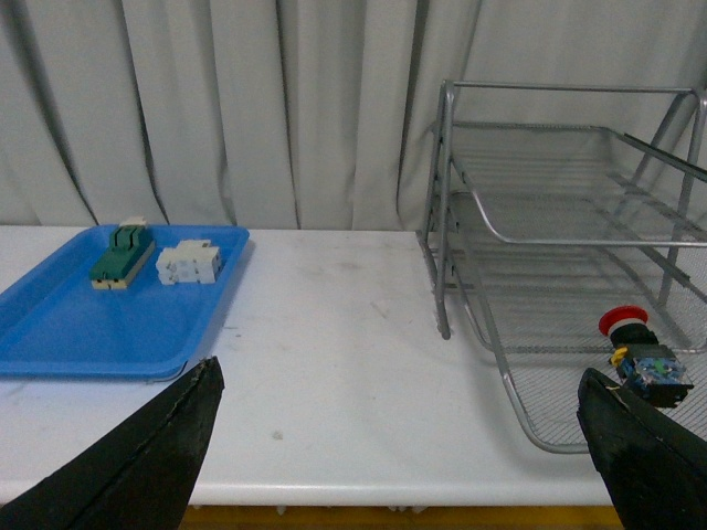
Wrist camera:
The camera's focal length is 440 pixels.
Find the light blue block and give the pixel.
light blue block not found
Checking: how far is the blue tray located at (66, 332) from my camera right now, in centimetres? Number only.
50.9
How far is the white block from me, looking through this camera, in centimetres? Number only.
57.8
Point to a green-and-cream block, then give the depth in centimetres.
(123, 254), 60.7 cm
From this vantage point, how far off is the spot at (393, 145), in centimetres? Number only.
63.2
